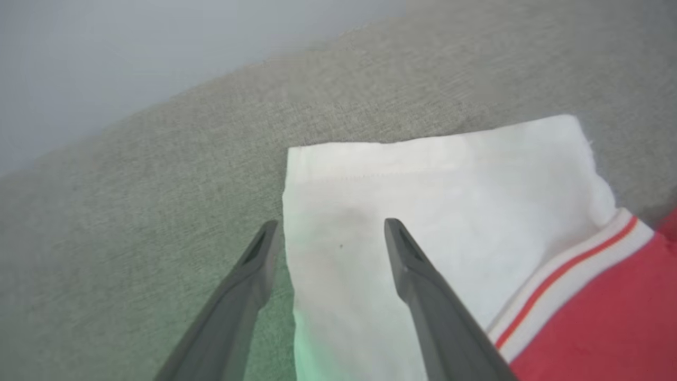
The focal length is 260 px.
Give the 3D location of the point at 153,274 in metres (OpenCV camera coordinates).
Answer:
(-0.105, 0.052, 0.147)

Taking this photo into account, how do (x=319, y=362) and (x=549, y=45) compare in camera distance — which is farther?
(x=549, y=45)

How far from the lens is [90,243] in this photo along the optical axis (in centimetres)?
15.5

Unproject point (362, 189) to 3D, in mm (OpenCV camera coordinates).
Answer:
(15, 3, 153)

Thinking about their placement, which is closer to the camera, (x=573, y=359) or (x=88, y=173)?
(x=573, y=359)

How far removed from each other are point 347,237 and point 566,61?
201mm

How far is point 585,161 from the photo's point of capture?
0.152 m

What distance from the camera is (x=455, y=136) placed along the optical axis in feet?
0.533

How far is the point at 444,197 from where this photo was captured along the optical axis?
0.148m

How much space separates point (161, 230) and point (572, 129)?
26.4cm

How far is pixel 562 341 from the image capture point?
123mm

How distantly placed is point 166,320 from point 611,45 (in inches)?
13.87

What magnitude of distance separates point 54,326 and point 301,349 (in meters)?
0.147

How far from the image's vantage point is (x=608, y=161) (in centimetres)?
15.8

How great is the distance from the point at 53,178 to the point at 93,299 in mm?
92

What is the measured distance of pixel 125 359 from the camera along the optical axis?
0.448ft

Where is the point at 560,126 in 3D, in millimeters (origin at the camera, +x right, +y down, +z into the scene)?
(145, -38, 163)

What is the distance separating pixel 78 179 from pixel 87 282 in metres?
0.069

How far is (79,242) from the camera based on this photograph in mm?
155

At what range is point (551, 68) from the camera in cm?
17.7
